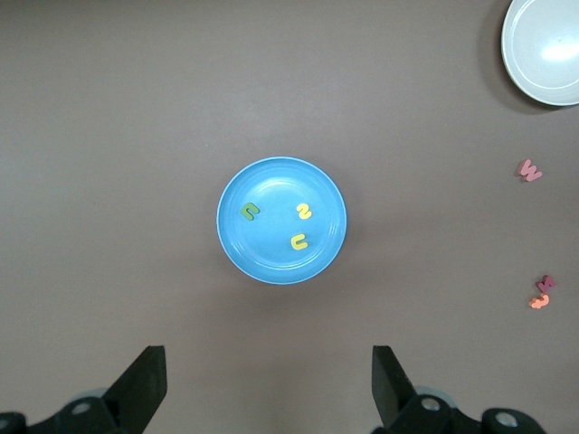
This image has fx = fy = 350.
camera to the blue plate at (271, 258) distance pls
[cm] Roughly is fine.
Close to 56 cm.

I need to know: is the surface at (155, 114) over 42 cm from the camera? Return a boolean.
true

depth of the surface at (83, 84)
[cm] Roughly is fine.
It's 52 cm away.

Range to the surface at (475, 356)? [cm] Roughly is fine.
It's about 60 cm away.

Where along the depth axis is the surface at (507, 122), counting from the camera? [cm] Roughly is fine.
The camera is 54 cm from the surface at (507, 122).

How far from the camera would you say the surface at (253, 344) is? [cm] Roughly is fine.
Maybe 59 cm.

please estimate depth for the surface at (321, 217)
[cm] Roughly is fine.
55 cm or so.

